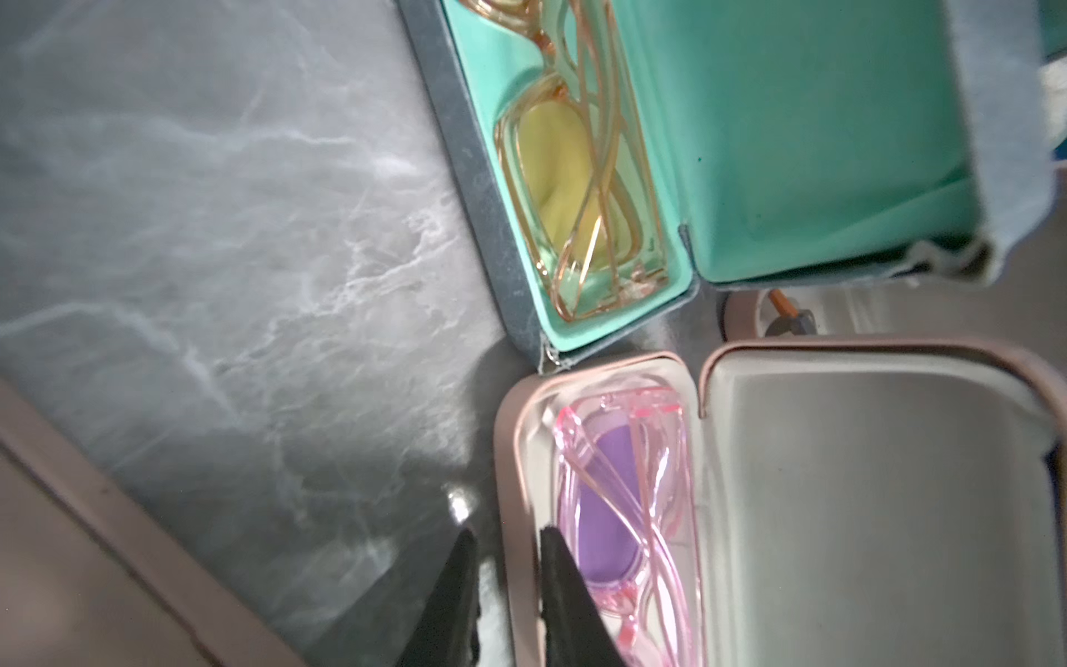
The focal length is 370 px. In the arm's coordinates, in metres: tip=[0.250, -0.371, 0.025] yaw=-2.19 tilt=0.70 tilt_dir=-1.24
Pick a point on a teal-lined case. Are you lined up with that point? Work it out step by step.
Teal-lined case: at (807, 144)
Spot straight below the gripper: (521, 543)
Gap right in the picture ≈ 0.049 m
Gap up in the picture ≈ 0.089 m
Picture right, in the arm's axes = (cos(yaw), sin(yaw)) = (cos(-2.19), sin(-2.19)) = (-0.580, -0.814)
Picture up, in the arm's axes = (-sin(yaw), cos(yaw)) = (0.814, -0.580)
Move = gap right × picture right + gap up × picture up = 0.049 × (-0.580, -0.814) + 0.089 × (0.814, -0.580) = (0.044, -0.092) m
New position = tip + move = (0.250, -0.371) + (0.044, -0.092) = (0.294, -0.463) m
Length of the move = √(0.044² + (-0.092)²) = 0.102 m
Lined up (within 0.02 m)? 0.102 ≥ 0.02, so no
